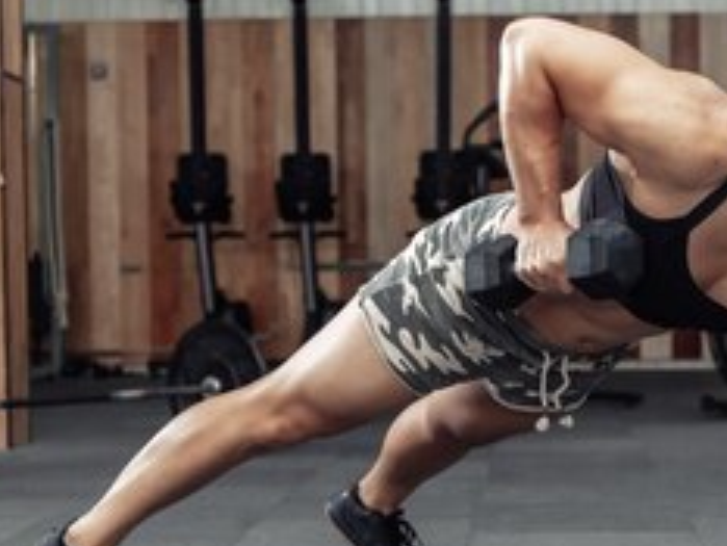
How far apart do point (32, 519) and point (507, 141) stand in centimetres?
207

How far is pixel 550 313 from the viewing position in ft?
7.03

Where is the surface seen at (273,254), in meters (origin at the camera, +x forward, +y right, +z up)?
(9.57, -0.49, 0.10)

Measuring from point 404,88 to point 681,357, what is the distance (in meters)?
2.09

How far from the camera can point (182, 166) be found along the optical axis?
7868 millimetres

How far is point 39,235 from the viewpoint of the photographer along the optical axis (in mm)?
9591

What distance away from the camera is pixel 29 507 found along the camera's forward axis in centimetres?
400

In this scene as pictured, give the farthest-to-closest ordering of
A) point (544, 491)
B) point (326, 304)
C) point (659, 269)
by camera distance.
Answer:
point (326, 304)
point (544, 491)
point (659, 269)

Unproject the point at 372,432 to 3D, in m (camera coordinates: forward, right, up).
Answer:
(5.68, 0.03, -0.52)

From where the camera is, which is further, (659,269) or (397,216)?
(397,216)

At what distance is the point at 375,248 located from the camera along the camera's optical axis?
962 cm

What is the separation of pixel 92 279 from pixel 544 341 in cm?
769

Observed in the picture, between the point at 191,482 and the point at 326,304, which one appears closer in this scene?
the point at 191,482

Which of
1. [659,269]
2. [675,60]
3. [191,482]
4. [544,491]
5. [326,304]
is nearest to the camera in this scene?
[659,269]

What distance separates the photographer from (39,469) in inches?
189

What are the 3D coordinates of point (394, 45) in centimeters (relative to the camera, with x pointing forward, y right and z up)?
(953, 17, 123)

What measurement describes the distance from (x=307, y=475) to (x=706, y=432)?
169cm

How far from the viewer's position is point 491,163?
658cm

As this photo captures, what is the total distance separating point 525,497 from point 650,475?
534 mm

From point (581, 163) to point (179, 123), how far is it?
86.9 inches

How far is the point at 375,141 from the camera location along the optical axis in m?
9.57

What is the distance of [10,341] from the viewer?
5.34 meters

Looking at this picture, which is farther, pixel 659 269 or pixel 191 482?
pixel 191 482
